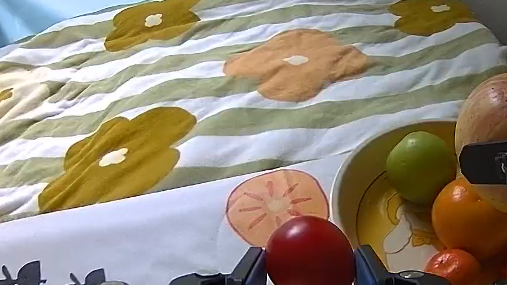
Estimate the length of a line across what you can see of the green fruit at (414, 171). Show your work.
Physical span ≈ 5.1 cm
Edge pixels: (397, 192), (442, 140)
Span in pixels = √((442 - 397)² + (192 - 140)²) = 69 px
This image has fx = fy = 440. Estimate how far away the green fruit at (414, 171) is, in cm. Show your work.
Distance from the camera = focal length × physical span / span in pixels = 440 × 5.1 / 69 = 32.5 cm
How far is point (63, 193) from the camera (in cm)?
62.2
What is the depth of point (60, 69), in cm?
93.8
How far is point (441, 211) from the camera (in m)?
0.28
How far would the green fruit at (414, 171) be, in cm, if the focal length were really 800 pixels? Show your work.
Distance from the camera = focal length × physical span / span in pixels = 800 × 5.1 / 69 = 59.1 cm
